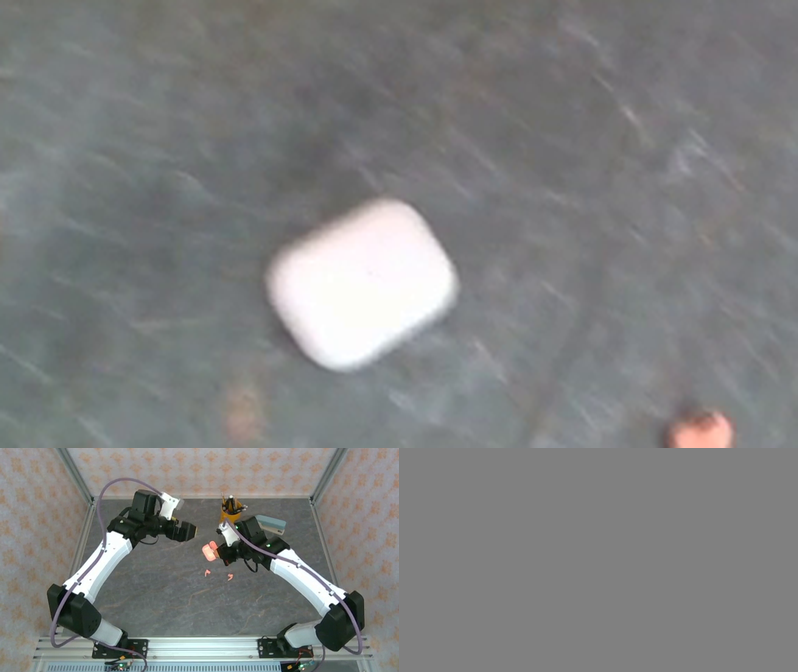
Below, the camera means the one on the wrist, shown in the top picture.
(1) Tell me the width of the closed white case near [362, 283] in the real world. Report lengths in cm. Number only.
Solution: 5.8
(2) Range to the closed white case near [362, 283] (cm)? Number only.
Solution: 36.3
